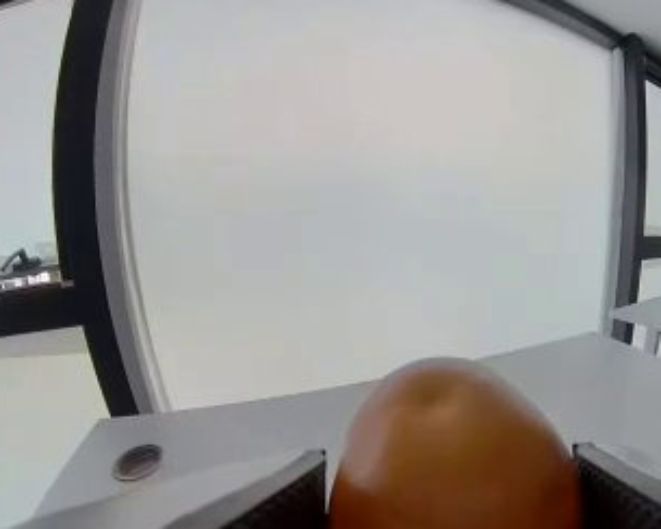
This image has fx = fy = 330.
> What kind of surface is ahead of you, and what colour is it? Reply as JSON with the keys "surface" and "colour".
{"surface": "table", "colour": "light grey"}
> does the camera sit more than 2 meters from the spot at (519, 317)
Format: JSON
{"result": false}
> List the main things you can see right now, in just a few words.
Smooth orange-brown object, gripper fingers, tables with a round grommet, pale panel, dark frames
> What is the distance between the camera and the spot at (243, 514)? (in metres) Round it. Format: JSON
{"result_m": 0.07}
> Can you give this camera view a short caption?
Gripper holding a rounded orange-brown object
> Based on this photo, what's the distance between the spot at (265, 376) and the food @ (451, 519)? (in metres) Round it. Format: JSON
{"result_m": 0.83}
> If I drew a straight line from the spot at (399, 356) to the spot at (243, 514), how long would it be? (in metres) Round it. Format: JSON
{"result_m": 0.86}
